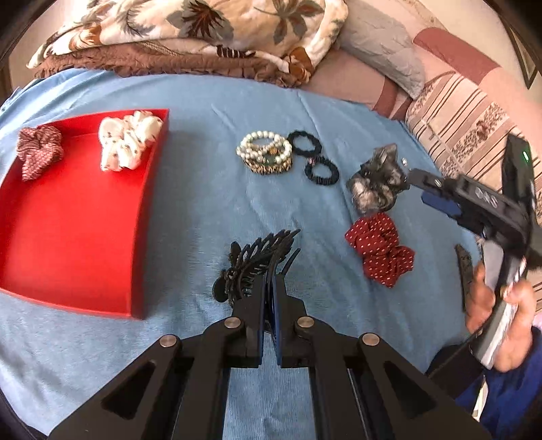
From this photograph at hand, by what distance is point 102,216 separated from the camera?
153 millimetres

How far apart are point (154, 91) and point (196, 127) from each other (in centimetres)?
15.2

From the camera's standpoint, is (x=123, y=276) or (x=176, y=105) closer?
(x=123, y=276)

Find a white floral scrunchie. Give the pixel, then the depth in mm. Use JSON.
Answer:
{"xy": [126, 144], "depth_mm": 162}

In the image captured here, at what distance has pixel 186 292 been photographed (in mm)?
154

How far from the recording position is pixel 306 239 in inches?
8.66

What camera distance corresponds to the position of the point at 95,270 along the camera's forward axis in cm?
12.9

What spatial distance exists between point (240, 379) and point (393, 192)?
0.261 metres

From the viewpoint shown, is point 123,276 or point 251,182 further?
point 251,182

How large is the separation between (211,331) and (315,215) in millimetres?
194

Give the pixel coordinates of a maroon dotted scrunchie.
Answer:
(39,150)

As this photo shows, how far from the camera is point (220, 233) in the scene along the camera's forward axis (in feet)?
0.631

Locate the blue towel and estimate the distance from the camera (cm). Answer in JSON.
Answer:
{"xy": [203, 202], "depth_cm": 20.3}

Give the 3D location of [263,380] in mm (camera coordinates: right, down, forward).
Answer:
(-5, 122, 132)

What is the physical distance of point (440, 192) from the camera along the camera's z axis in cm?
14.7

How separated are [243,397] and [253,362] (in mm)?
101

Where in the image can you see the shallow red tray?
(68, 216)

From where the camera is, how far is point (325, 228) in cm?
23.5

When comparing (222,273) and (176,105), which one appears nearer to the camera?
(222,273)

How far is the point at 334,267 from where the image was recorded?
8.31 inches

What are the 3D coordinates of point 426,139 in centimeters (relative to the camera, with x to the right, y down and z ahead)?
(50.2, -27.5, 47.7)
